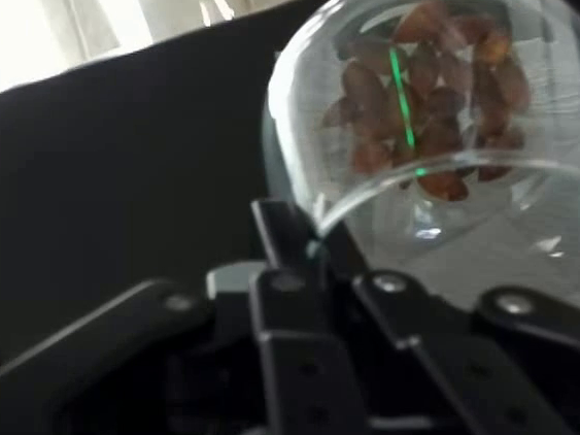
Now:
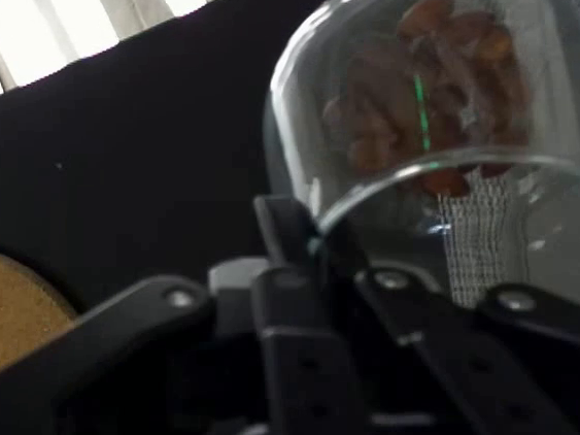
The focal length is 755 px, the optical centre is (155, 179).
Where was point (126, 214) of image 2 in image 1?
[23, 245]
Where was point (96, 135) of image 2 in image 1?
out of view
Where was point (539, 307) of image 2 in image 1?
on the gripper
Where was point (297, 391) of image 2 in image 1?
on the gripper
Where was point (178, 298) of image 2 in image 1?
on the gripper
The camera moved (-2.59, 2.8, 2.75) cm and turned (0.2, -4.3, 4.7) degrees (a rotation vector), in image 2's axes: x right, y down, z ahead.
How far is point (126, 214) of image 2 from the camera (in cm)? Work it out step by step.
In image 1: (23, 245)
Lens distortion: small
With the camera's turn undone = (23, 245) rotated by (-0.2, 4.3, -4.7) degrees = (87, 255)
Shift in y = 255 - 214 = 41 px
Pixels from centre = 255 - 179 = 76 px
Depth = (focal length * move down - pixels from centre * move ahead) / shift = (755 * 2.8 - 76 * 2.75) / 41 = (2114 - 209) / 41 = 1905 / 41 = 46.5 cm
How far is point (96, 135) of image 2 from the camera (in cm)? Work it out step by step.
In image 1: out of view, so can't triangulate
Estimated depth ≈ 44.4 cm
